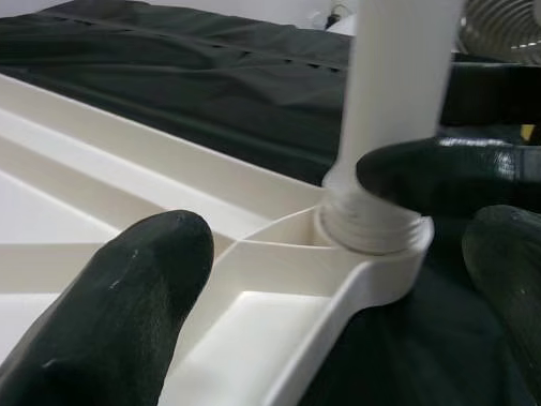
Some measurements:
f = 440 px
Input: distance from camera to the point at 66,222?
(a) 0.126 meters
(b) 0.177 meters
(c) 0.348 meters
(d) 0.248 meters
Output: d
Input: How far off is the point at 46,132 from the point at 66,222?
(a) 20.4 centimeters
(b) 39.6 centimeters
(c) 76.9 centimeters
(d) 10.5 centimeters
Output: d
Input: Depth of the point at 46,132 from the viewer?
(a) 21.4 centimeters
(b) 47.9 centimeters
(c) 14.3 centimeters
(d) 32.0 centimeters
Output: d
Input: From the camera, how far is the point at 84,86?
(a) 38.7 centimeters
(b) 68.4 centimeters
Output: a
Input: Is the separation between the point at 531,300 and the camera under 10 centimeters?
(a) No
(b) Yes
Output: b
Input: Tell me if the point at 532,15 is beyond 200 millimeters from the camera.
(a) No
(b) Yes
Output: b
